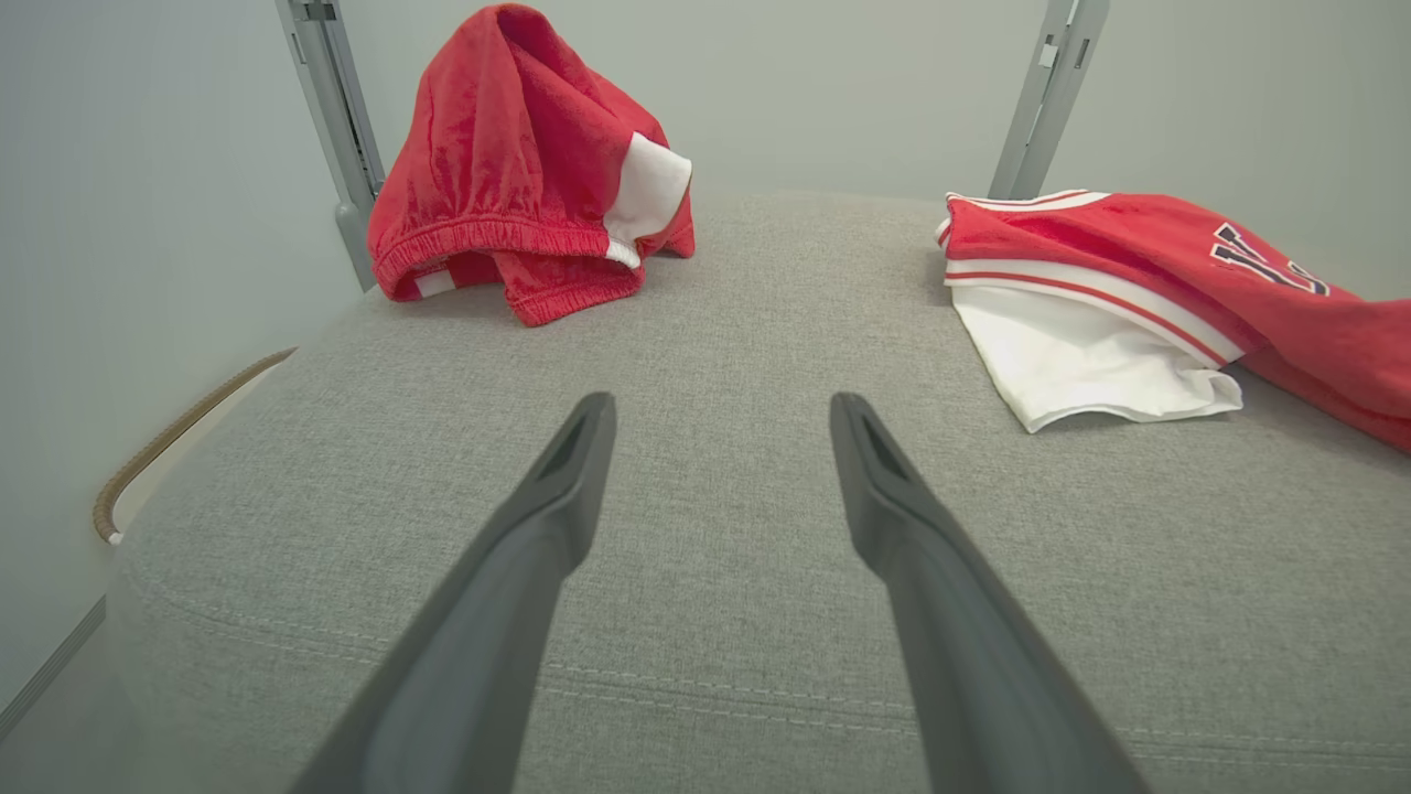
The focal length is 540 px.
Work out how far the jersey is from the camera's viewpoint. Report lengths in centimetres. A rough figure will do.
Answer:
About 29 centimeters.
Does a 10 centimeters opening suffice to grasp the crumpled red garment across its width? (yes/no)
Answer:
No.
